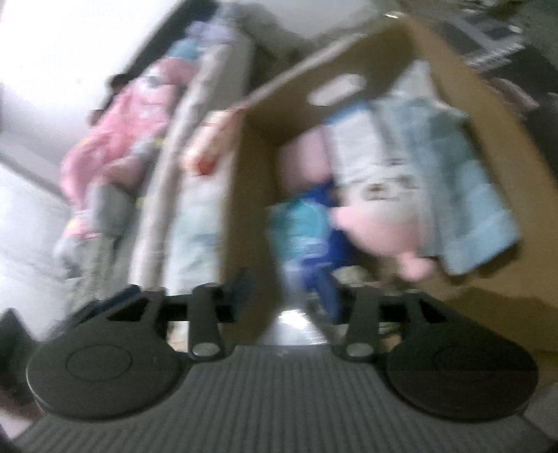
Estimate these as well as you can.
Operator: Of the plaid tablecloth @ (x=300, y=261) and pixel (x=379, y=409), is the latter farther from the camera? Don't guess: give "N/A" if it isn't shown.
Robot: N/A
Operator: Can the camera see the plush right now?
Robot: Yes
